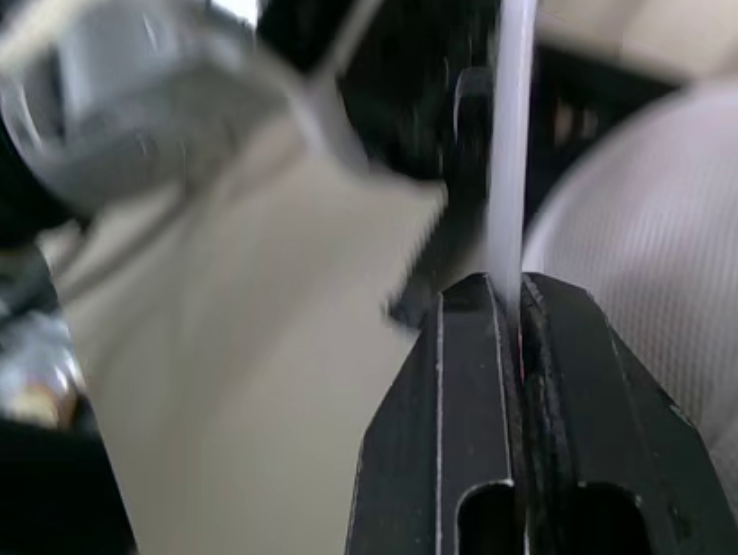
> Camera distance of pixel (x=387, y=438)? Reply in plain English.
It's about 2.7 inches away.
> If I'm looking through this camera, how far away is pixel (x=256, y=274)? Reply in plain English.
The depth is 10.7 inches.
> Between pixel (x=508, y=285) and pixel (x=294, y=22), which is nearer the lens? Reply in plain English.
Pixel (x=508, y=285), by the look of it.
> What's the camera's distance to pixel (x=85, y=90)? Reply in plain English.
Its depth is about 8.7 inches.
